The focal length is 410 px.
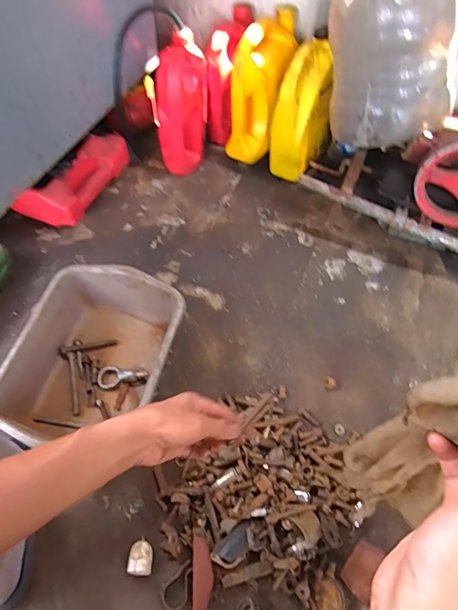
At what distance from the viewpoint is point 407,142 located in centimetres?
84.0

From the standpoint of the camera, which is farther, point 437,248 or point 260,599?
point 437,248

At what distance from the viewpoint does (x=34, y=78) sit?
2.461ft

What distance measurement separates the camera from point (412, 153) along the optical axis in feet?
2.744

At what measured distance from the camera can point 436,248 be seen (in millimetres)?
996

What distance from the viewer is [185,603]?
0.618 m

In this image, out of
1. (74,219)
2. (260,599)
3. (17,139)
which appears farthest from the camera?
(74,219)

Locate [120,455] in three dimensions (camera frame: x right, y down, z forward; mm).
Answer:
(-100, 139, 377)

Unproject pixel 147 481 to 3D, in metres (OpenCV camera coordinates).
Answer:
(-0.143, 0.310, 0.721)

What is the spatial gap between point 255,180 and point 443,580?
1.034 m

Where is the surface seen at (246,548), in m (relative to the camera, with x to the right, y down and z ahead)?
(0.028, 0.383, 0.643)

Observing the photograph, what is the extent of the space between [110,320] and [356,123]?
2.132 feet

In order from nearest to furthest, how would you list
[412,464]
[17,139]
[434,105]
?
[412,464]
[17,139]
[434,105]

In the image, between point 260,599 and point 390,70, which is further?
point 390,70

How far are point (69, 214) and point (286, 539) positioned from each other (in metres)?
0.800

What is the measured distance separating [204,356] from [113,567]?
392mm

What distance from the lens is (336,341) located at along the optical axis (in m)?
0.874

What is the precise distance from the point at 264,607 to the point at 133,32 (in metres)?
1.154

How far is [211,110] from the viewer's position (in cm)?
109.1

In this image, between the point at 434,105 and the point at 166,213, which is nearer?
the point at 434,105

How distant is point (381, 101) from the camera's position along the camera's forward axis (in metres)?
0.794

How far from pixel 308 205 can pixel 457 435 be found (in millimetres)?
895

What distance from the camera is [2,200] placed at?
0.759 metres
